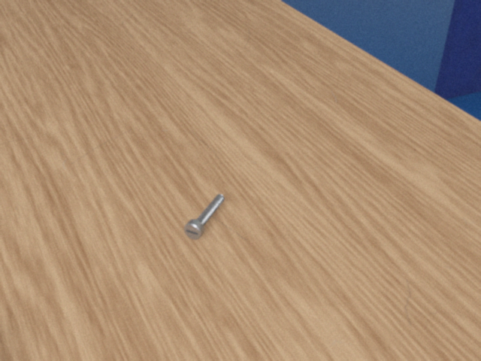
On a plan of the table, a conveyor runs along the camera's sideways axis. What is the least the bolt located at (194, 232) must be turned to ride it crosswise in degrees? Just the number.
23

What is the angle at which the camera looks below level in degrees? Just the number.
34

